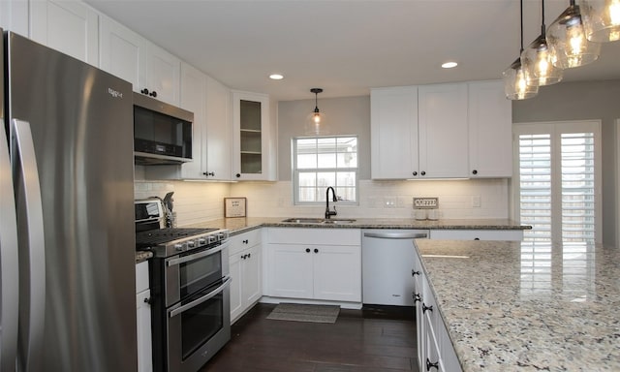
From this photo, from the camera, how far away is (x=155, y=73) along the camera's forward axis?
8.57ft

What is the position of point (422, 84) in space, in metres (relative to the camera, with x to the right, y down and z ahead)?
(1.17, -1.05, 3.74)

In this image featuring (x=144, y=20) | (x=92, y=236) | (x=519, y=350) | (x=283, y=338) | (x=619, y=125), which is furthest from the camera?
(x=619, y=125)

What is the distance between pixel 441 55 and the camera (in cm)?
293

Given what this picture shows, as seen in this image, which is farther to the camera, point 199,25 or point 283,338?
point 283,338

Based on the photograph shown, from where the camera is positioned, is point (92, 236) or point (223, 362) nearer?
point (92, 236)

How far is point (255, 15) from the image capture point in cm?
222

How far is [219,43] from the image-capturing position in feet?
8.62

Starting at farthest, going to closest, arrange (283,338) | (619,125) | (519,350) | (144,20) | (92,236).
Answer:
(619,125) > (283,338) > (144,20) > (92,236) > (519,350)

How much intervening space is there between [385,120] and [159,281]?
273 cm

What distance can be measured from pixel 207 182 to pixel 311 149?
1323mm

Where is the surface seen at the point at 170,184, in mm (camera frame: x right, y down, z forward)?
(-1281, -13, 3307)

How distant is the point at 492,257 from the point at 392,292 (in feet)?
6.54

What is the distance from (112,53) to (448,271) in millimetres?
2244

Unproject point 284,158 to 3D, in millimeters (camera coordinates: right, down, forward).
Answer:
(-316, -340, 4445)

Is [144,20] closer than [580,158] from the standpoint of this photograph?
Yes

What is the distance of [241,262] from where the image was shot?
328cm

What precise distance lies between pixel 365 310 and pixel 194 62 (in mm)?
2790

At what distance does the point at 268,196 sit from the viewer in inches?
175

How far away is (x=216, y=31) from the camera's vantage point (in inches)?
95.9

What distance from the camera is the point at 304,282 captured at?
3707 millimetres

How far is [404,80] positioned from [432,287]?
278cm

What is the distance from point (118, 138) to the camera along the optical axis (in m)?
1.67
